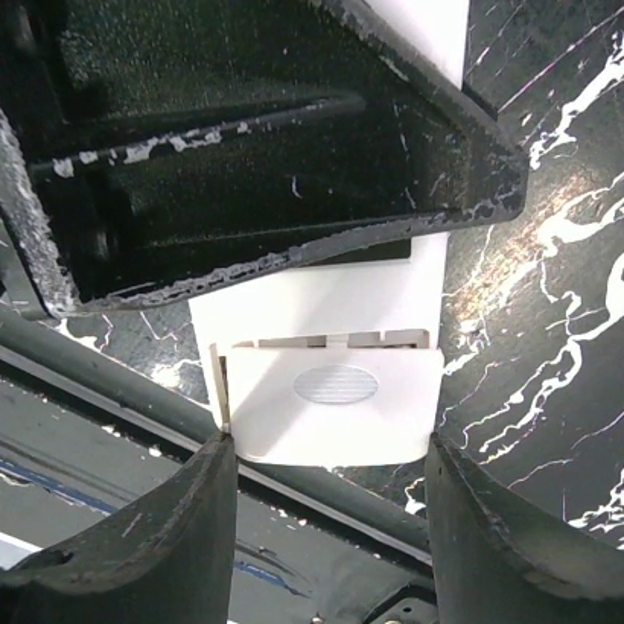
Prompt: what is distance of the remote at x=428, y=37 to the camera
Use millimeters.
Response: About 96 millimeters

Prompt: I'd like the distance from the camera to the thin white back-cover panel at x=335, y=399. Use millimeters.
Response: About 141 millimeters

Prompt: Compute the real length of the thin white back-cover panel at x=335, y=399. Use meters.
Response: About 0.049 meters

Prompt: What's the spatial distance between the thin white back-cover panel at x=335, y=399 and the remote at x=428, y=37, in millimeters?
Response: About 78 millimeters

